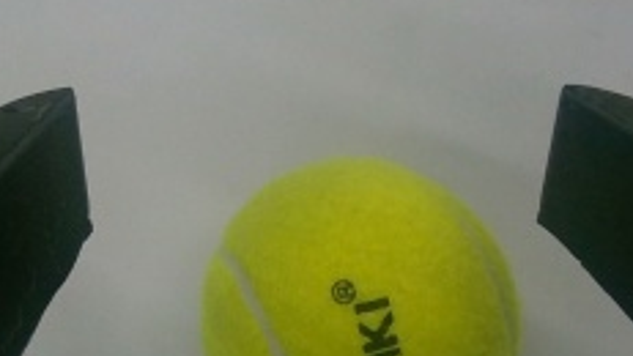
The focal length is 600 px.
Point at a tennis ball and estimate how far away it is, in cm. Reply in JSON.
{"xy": [360, 319], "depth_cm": 10.0}
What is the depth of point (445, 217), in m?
0.112
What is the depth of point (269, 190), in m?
0.123
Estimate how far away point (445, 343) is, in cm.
10.0
